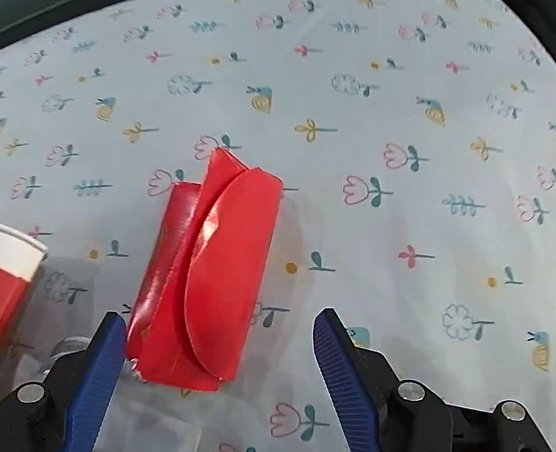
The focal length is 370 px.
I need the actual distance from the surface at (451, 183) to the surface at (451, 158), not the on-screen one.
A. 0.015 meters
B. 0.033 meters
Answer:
A.
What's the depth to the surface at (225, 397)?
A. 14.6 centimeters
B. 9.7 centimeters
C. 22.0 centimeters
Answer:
A.
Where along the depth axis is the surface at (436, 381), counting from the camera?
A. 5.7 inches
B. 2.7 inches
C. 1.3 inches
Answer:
A.
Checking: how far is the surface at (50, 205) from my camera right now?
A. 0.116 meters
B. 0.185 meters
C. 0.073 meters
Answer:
B.
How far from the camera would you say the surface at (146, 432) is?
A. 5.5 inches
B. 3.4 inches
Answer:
A.
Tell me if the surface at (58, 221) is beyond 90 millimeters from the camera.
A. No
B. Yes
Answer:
B.
